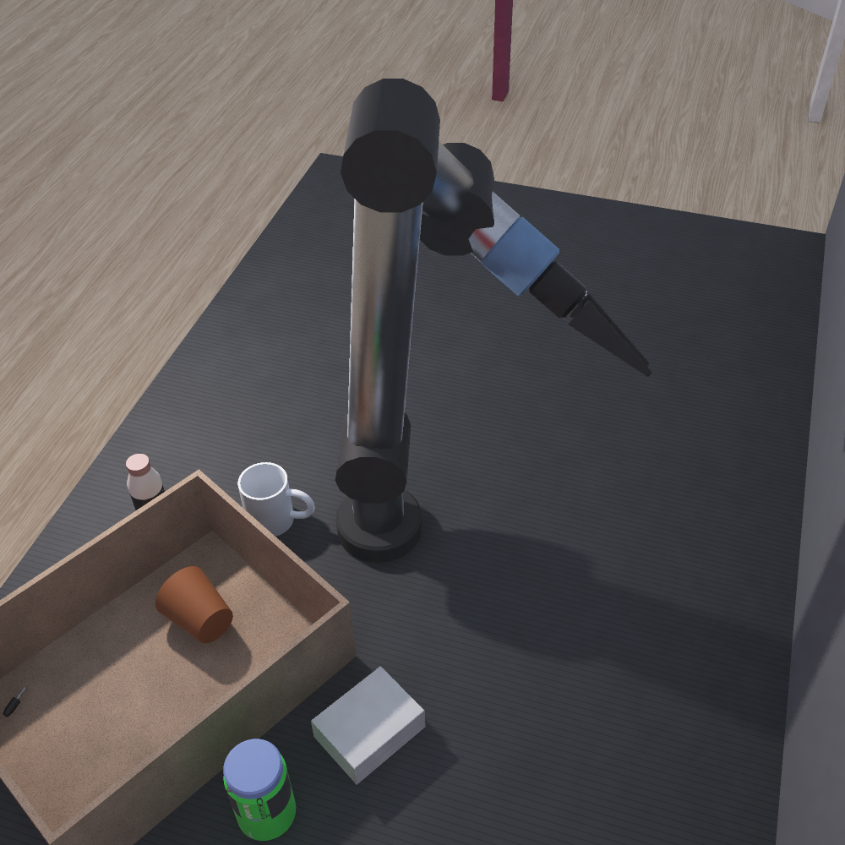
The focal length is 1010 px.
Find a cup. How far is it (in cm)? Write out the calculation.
Location: (194, 604)
Opposite edges: (168, 578), (222, 633)
Apparent span = sqrt((222 - 168)^2 + (633 - 578)^2) = 77 px
Real span: about 9.7 cm
Depth = focal length * real span / apparent span = 1010 * 9.7 / 77 = 127.2 cm
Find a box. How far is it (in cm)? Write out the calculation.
Location: (368, 724)
Opposite edges: (330, 755), (405, 692)
Apparent span = sqrt((405 - 330)^2 + (755 - 692)^2) = 98 px
Real span: about 11.2 cm
Depth = focal length * real span / apparent span = 1010 * 11.2 / 98 = 115.4 cm
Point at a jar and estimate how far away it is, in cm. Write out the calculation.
Location: (259, 789)
Opposite edges: (229, 797), (290, 781)
Apparent span = sqrt((290 - 229)^2 + (797 - 781)^2) = 63 px
Real span: about 6.4 cm
Depth = focal length * real span / apparent span = 1010 * 6.4 / 63 = 102.6 cm
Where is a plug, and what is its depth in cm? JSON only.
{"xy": [13, 704], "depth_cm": 122.9}
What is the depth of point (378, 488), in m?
1.282
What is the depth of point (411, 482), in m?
1.481
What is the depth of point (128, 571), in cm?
133.6
